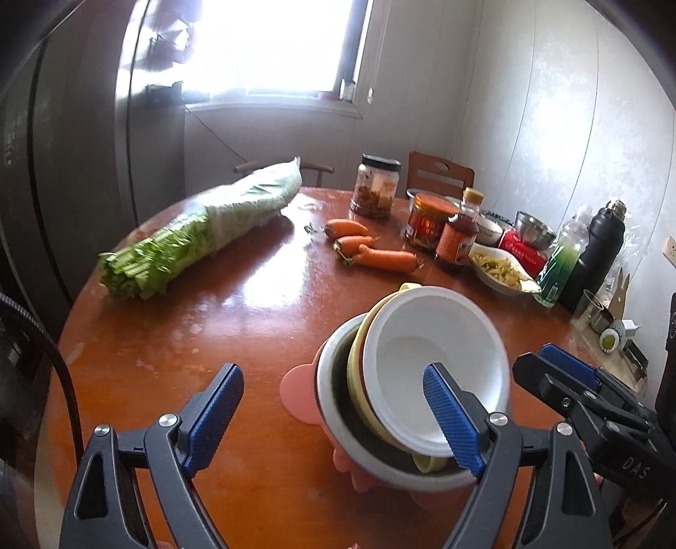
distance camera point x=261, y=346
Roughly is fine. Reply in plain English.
Point x=261, y=346 has a depth from the camera of 25 cm.
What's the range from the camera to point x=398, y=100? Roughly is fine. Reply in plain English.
Relative to the camera, point x=398, y=100 sits at a depth of 108 cm.
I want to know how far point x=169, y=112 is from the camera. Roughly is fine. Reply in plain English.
The depth at point x=169, y=112 is 71 cm.
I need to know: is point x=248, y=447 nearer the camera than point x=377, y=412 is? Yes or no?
No
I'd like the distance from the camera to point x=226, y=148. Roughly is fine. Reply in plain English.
From the look of it, point x=226, y=148 is 108 cm from the camera.
